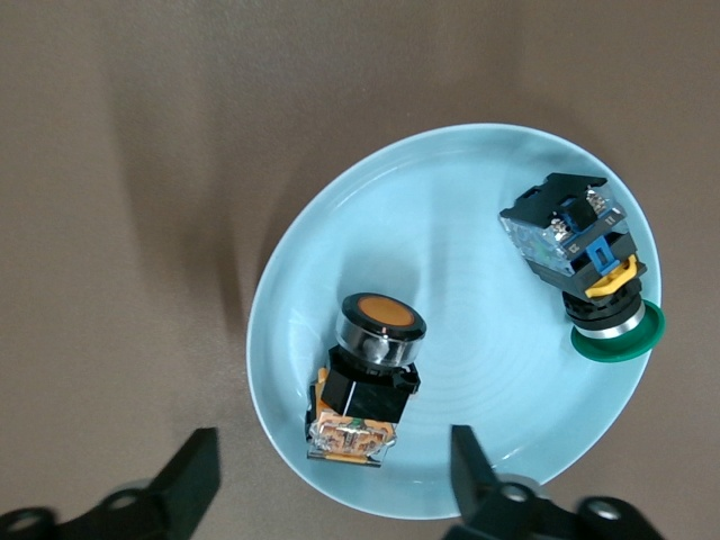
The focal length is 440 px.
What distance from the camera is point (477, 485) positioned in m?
0.115

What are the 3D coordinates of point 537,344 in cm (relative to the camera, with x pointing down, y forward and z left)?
(3.4, 21.2, -8.5)

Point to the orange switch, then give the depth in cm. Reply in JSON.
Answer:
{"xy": [366, 377], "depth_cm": 17.0}

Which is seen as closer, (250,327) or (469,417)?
(250,327)

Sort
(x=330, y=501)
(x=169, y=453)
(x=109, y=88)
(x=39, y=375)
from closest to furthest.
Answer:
1. (x=109, y=88)
2. (x=39, y=375)
3. (x=169, y=453)
4. (x=330, y=501)

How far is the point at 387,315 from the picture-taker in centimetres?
17.1

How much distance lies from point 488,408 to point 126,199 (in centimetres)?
19.0

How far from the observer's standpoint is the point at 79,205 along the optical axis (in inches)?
6.35

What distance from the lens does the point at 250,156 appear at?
16.6 cm

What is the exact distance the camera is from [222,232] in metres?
0.173

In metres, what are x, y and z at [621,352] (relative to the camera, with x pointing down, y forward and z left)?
(0.033, 0.183, -0.109)

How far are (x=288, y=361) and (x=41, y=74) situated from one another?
0.138 m

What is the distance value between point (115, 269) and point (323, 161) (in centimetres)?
9.2

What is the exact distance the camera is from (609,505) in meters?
0.098

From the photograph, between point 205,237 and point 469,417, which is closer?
point 205,237

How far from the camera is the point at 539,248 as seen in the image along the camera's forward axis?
17.3cm

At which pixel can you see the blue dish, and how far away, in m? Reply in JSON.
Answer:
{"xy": [449, 180], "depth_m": 0.177}

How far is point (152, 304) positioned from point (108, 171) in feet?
0.177

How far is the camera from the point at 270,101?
6.34 inches
